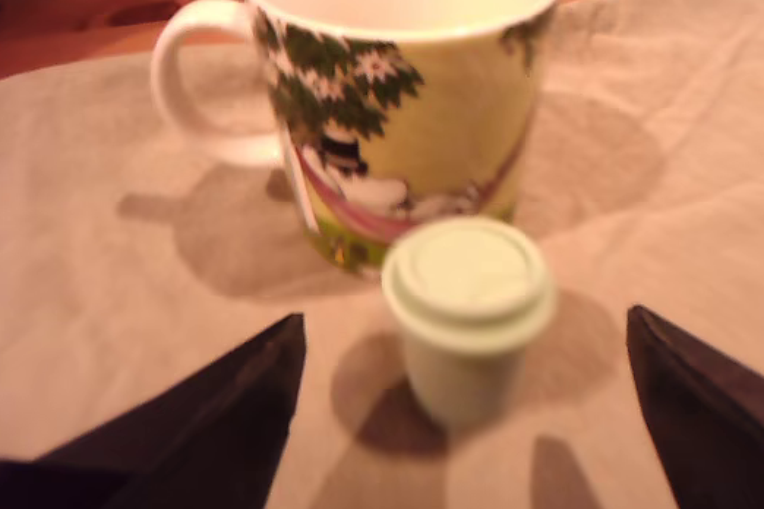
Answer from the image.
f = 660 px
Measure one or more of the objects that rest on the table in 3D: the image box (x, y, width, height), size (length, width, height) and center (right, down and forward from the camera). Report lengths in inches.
1. small white lidded cup: [382, 216, 174, 213], [1.3, 1.2, 1.8], [0.7, 0.8, 5.9] in

